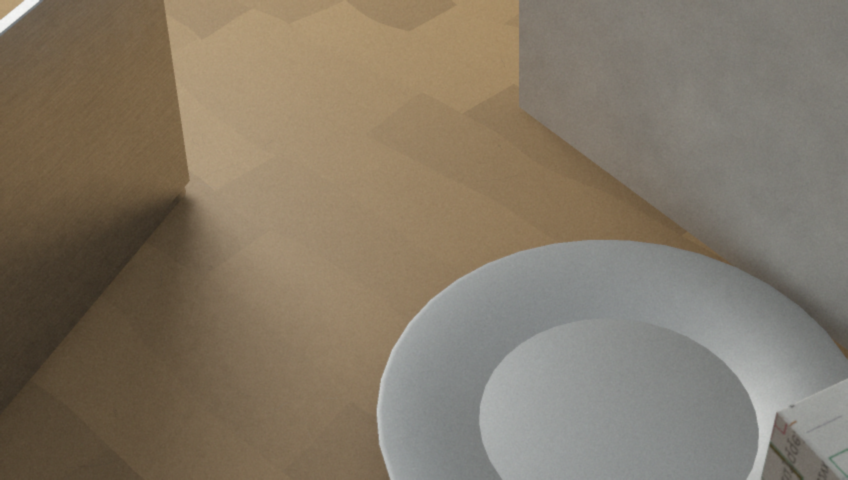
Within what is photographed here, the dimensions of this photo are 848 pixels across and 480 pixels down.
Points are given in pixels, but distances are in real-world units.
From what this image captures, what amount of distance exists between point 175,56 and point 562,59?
0.332 meters

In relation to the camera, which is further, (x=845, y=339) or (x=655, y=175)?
(x=655, y=175)

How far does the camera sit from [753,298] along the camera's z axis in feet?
2.189

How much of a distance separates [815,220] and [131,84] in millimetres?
401

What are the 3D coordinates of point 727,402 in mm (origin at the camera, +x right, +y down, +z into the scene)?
(165, 89, 625)

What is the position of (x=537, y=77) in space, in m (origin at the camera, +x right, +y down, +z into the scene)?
(0.080, -0.115, 0.810)

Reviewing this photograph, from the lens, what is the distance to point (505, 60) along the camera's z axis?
89.5 cm

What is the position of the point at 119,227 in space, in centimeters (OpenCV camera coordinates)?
(-19.0, -0.8, 71.6)

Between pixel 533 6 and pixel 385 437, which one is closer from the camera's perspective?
pixel 385 437

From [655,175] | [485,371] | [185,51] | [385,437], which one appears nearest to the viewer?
[385,437]

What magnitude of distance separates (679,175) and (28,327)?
401 millimetres

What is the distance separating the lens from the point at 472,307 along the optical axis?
676 mm

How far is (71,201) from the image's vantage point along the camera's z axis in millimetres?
656

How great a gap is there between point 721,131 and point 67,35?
1.213ft

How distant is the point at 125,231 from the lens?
724mm

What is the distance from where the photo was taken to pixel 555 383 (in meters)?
0.641

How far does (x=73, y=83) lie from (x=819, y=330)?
435mm

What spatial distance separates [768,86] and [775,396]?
16.8 centimetres

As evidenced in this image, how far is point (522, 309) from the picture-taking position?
0.678m

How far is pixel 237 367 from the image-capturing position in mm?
669

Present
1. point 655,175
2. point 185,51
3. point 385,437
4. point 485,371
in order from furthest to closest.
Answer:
point 185,51 → point 655,175 → point 485,371 → point 385,437

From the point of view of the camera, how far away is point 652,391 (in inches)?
24.94
